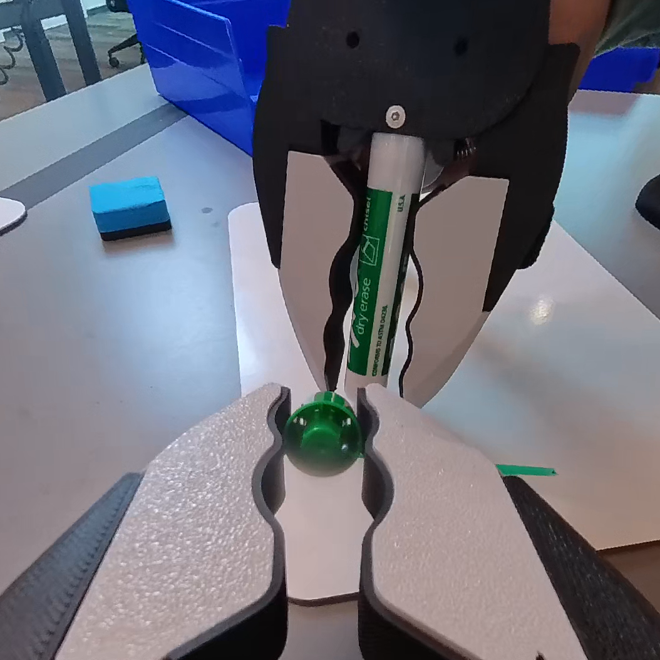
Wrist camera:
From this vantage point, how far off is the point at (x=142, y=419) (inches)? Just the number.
9.2
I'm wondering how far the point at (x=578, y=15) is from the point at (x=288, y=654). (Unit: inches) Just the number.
9.1
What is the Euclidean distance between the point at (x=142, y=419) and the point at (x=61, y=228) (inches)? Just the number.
8.9
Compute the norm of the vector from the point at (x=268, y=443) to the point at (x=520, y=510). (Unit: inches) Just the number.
1.9
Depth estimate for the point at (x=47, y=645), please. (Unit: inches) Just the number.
2.3
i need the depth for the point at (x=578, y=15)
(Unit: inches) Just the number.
7.5
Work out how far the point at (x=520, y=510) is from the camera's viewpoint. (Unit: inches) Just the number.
3.3
